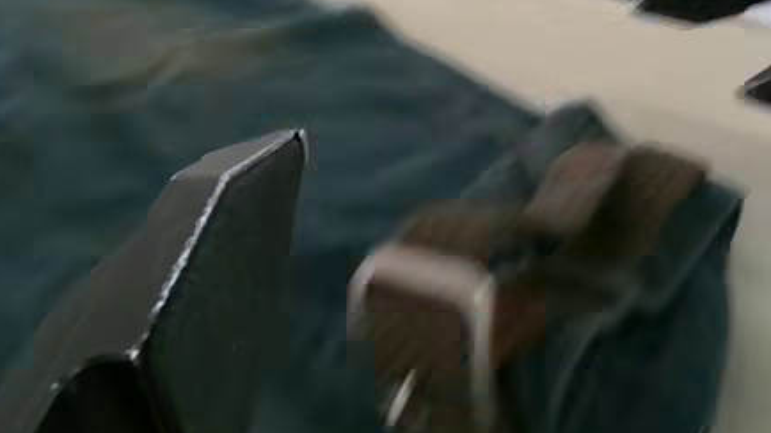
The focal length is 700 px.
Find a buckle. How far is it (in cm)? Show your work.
Position in the image: (423, 304)
Opposite edges: (422, 249), (422, 400)
Apparent span = 400 − 249 = 151 px
True span ≈ 4.3 cm
Depth = focal length × true span ÷ apparent span = 700 × 4.3 ÷ 151 = 19.9 cm
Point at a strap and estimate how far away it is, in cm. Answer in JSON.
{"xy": [466, 290], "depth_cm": 19.3}
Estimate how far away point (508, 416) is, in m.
0.21
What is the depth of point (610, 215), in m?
0.27
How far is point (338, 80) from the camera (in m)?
0.43
